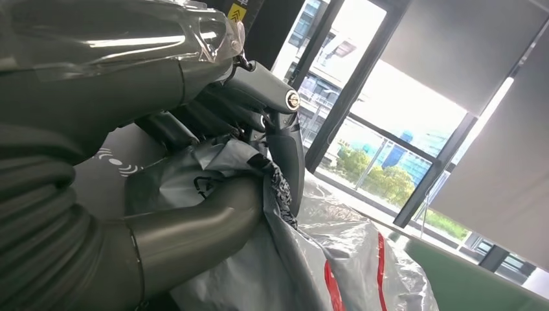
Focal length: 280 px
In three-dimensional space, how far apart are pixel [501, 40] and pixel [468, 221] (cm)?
185.8 centimeters
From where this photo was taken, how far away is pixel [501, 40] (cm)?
275.2 centimeters
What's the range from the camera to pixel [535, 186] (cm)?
280.8 centimeters
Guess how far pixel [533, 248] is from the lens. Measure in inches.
113.9 inches
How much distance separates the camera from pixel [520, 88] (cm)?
270.5 centimeters
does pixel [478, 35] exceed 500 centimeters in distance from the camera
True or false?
False
